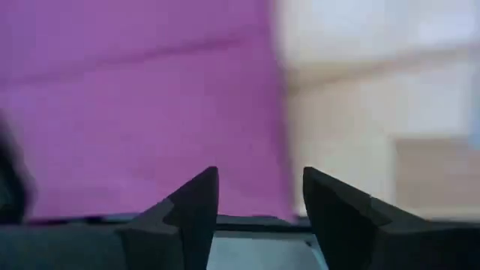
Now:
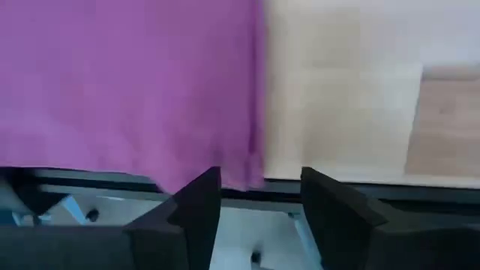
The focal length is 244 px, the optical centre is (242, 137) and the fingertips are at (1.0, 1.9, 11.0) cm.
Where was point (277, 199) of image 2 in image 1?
[298, 231]
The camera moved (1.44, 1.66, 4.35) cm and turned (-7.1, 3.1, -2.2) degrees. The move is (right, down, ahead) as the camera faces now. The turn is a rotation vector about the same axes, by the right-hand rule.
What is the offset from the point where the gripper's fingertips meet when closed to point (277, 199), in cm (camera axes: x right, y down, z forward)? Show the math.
Match in image 1: (298, 231)
Lens distortion: too large to triangulate
Depth: about 13.3 cm
Right of the camera = (x - centre x) * depth / focal length = (277 - 242) * 13.3 / 244 = 1.9 cm
Down from the camera = (y - centre y) * depth / focal length = (199 - 137) * 13.3 / 244 = 3.4 cm
Offset = (right, down, depth) - fingertips = (1.9, 3.4, 13.3) - (1.0, 1.9, 11.0) = (0.9, 1.5, 2.3) cm
Would closing now pinch that exact spot? no
